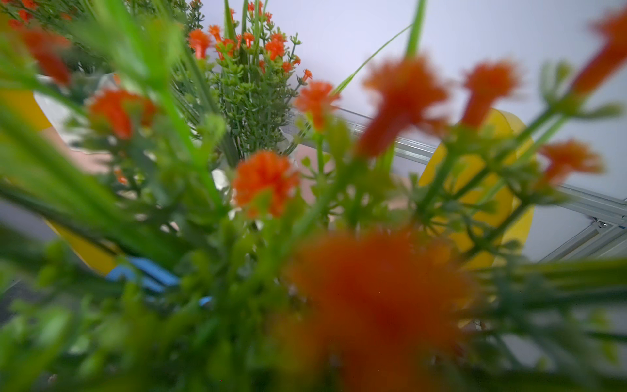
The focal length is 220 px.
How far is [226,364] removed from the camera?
0.187 ft

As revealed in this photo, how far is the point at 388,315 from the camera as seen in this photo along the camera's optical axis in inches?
2.07

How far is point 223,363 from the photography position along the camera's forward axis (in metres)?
0.06

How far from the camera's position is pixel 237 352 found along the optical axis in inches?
2.37

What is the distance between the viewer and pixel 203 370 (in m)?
0.06

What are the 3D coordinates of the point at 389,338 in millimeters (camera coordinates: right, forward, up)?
(17, 51, -32)

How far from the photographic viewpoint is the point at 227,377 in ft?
0.18

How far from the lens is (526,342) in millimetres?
59

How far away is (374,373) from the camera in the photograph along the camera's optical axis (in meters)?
0.05

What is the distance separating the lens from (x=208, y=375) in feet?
0.18
